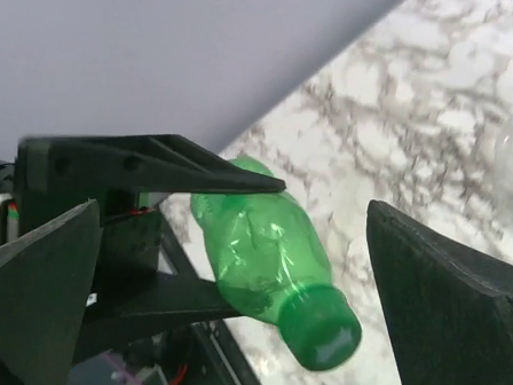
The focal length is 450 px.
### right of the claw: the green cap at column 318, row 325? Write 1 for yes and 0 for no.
1

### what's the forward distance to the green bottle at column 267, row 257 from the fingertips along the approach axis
1.3 centimetres

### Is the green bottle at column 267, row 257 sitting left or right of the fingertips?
Right

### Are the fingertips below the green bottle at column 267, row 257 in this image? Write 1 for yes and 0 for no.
0

